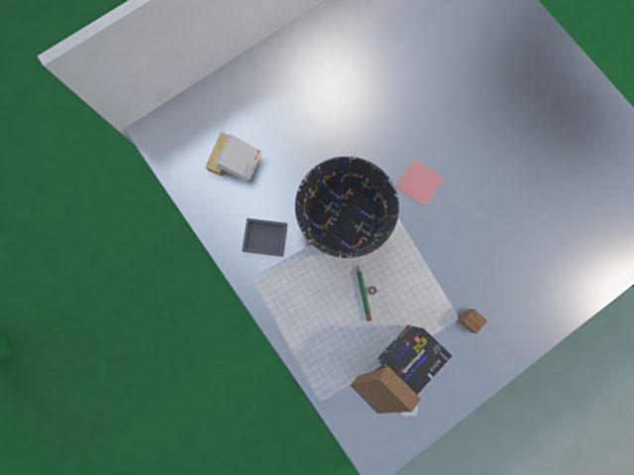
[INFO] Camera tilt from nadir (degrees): 9°
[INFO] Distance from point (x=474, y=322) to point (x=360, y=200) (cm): 34.1 centimeters
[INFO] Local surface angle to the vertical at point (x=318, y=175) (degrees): 10°
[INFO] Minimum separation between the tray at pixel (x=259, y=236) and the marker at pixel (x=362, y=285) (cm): 15.7 centimeters
